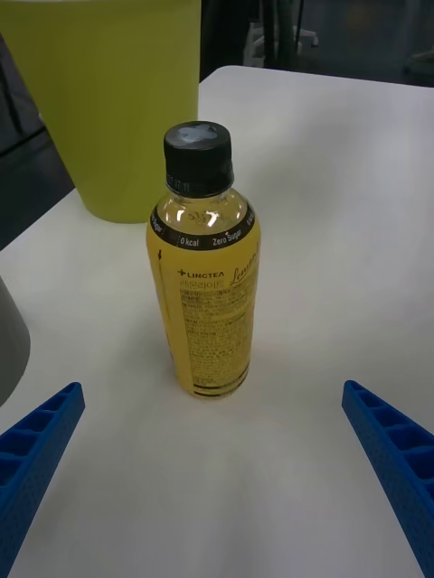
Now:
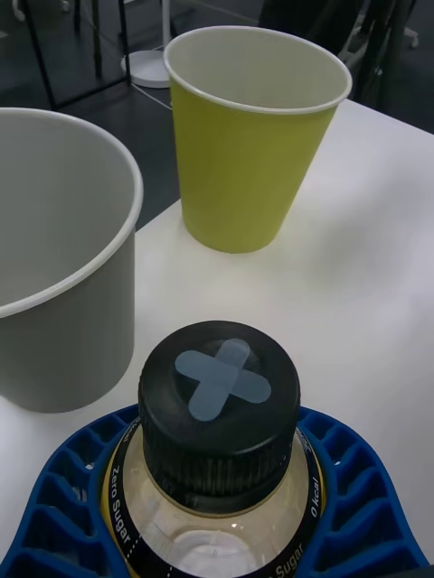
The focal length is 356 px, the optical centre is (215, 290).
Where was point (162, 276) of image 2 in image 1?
[57, 267]
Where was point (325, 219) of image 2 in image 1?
[242, 171]
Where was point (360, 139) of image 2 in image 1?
[267, 95]
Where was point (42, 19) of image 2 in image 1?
out of view
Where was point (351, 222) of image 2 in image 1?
[272, 167]
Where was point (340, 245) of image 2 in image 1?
[264, 190]
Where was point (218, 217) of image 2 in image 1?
[103, 179]
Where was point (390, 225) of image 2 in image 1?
[315, 161]
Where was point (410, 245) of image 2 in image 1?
[341, 174]
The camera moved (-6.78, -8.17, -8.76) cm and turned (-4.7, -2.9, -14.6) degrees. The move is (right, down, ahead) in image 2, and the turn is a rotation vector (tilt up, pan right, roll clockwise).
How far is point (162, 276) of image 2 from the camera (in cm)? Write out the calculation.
In image 1: (57, 267)
Lens distortion: small
Corrected for the turn = (57, 267) rotated by (4.7, 2.9, 14.6) degrees = (90, 202)
Shift in y = 202 − 276 = -74 px
Pixels from centre = 202 − 290 = -88 px
Depth = (focal length × move down − pixels from centre × move ahead) / shift = (356 × (-8.17) − (-88) × (-8.76)) / (-74) = (-2908.52 − 770.88) / (-74) = -3679.4 / (-74) = 49.7 cm
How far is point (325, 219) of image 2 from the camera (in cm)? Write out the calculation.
In image 1: (242, 171)
Lens distortion: small
Corrected for the turn = (242, 171) rotated by (4.7, 2.9, 14.6) degrees = (295, 150)
Shift in y = 150 − 219 = -69 px
Pixels from centre = 150 − 290 = -140 px
Depth = (focal length × move down − pixels from centre × move ahead) / shift = (356 × (-8.17) − (-140) × (-8.76)) / (-69) = (-2908.52 − 1226.4) / (-69) = -4134.92 / (-69) = 59.9 cm
